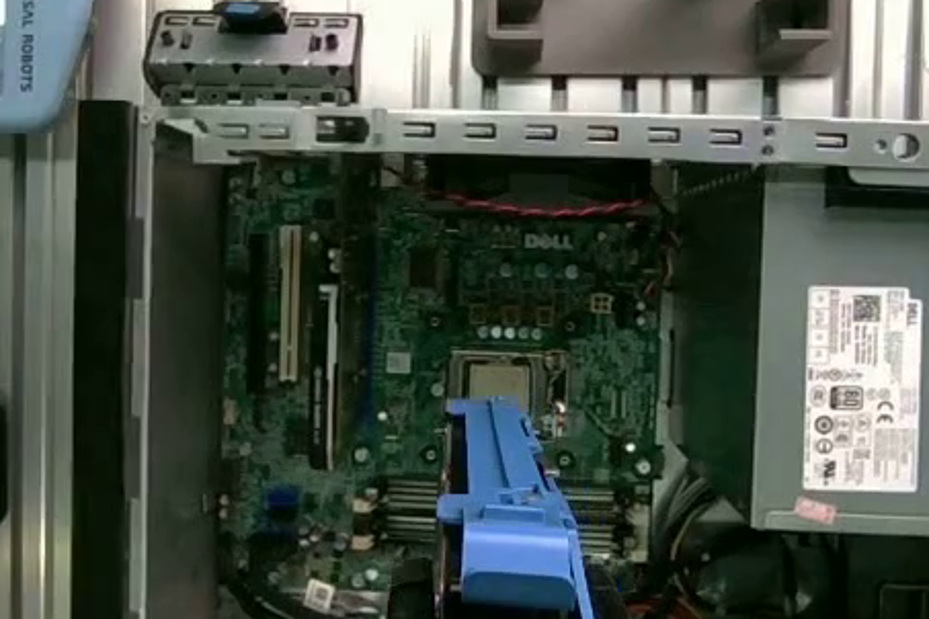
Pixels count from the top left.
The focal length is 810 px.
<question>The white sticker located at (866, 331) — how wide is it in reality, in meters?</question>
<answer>0.042</answer>
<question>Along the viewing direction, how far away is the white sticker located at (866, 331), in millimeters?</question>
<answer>303</answer>
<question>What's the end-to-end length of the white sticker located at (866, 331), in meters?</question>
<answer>0.077</answer>
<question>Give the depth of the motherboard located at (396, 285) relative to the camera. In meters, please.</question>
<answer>0.452</answer>
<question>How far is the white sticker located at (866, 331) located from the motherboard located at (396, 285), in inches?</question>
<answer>9.4</answer>
